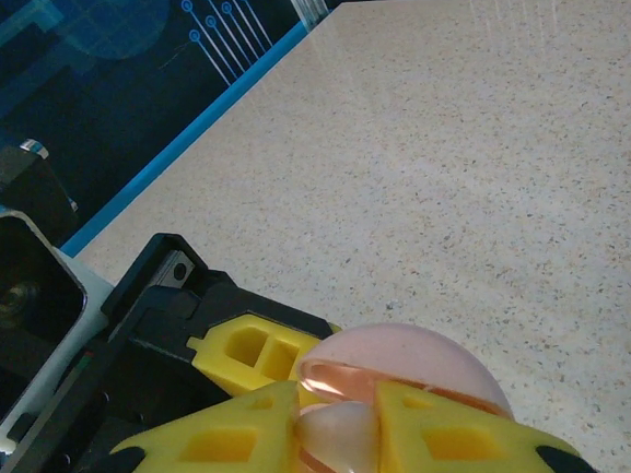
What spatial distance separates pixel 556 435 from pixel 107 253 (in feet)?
1.773

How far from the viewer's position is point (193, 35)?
69.6 centimetres

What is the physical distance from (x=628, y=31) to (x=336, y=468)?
0.481 meters

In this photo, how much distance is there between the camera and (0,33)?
55.3cm

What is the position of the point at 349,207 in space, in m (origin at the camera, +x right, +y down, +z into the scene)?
(0.033, -0.028, 0.413)

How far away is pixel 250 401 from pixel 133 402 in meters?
0.062

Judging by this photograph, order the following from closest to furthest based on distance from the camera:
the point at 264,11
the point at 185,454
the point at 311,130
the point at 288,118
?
the point at 185,454 < the point at 311,130 < the point at 288,118 < the point at 264,11

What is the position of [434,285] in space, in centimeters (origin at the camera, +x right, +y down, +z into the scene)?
(8.9, 3.7, 31.7)

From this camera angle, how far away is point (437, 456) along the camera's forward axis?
0.070 m

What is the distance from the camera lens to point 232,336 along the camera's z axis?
11.9 cm

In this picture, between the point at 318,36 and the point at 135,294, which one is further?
the point at 318,36

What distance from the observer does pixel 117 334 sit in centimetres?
12.4

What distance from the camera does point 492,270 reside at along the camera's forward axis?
0.303 metres

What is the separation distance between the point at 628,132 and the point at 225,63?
0.619 meters

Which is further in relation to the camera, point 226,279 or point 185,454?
point 226,279

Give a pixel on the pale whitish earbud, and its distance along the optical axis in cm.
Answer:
(334,429), 8.7 cm

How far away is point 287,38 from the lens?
792 millimetres

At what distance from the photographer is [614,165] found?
0.310 metres
